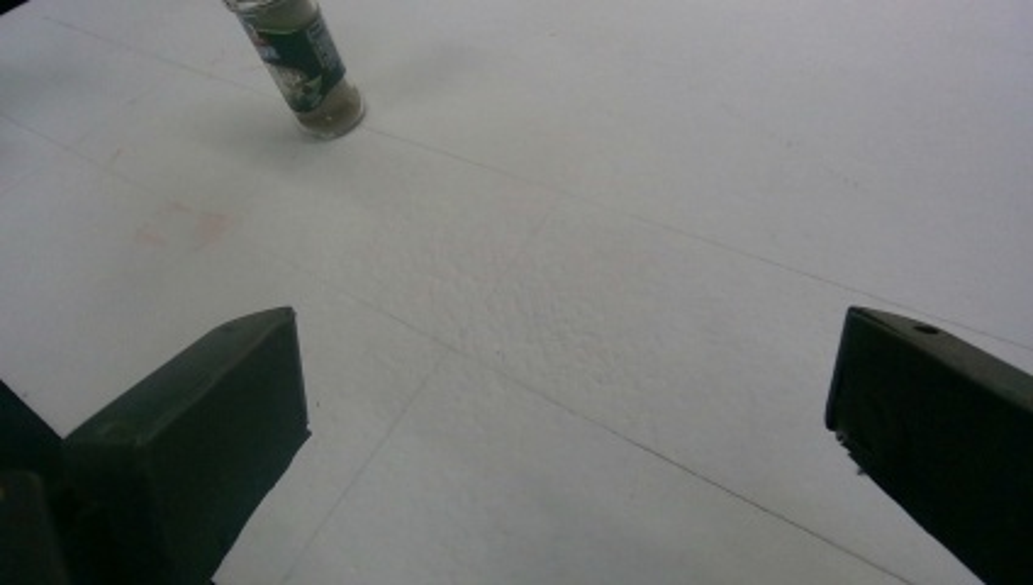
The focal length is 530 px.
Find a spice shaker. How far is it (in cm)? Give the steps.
Pixel: (286, 28)
Edge pixels: (272, 75), (330, 39)
Size in the image = sqrt((330 - 272)^2 + (75 - 39)^2) = 68 px
True size ≈ 3.4 cm
Distance from the camera = focal length * true size / size in the image = 530 * 3.4 / 68 = 26.5 cm
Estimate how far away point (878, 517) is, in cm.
15.7
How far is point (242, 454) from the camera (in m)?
0.071
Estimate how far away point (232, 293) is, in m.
0.244
